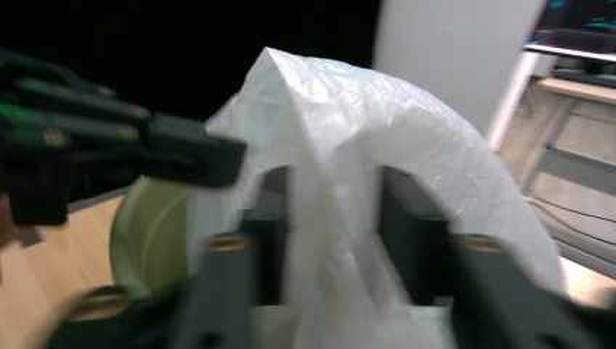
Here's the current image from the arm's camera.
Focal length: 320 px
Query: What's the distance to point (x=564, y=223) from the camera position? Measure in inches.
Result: 67.1 in
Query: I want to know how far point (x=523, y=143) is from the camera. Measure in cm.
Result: 268.4 cm
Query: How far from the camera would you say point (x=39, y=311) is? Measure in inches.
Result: 12.7 in
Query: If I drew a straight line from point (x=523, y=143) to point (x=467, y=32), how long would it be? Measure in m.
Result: 1.609 m
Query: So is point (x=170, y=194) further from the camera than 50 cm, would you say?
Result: no
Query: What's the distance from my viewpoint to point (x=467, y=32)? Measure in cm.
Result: 155.5 cm
